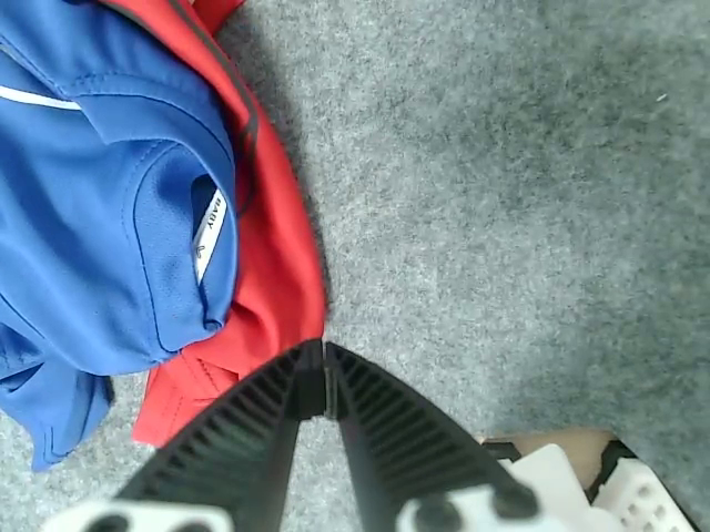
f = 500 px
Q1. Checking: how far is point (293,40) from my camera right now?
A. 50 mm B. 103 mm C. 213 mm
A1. C.

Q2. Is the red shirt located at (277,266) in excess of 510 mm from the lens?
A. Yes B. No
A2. B.

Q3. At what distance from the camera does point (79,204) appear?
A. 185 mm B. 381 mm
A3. A.

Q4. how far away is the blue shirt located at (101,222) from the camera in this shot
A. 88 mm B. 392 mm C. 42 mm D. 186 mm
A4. D.

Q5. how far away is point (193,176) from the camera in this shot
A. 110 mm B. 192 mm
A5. B.

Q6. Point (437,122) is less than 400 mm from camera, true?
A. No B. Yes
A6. B.

